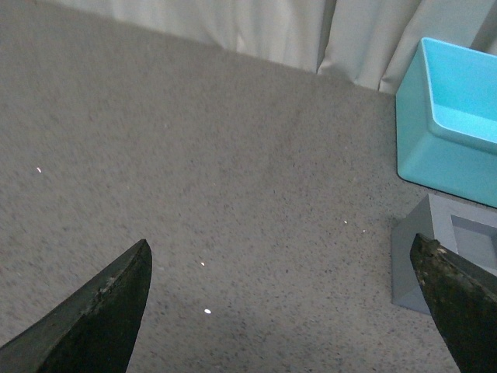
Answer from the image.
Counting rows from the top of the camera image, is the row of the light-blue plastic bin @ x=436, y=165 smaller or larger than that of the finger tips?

smaller

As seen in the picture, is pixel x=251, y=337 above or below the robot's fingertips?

below

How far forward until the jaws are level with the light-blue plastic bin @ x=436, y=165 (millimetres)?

279 mm

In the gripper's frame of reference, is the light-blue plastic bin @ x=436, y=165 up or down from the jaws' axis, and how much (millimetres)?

101 mm down

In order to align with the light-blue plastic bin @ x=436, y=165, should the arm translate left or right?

right

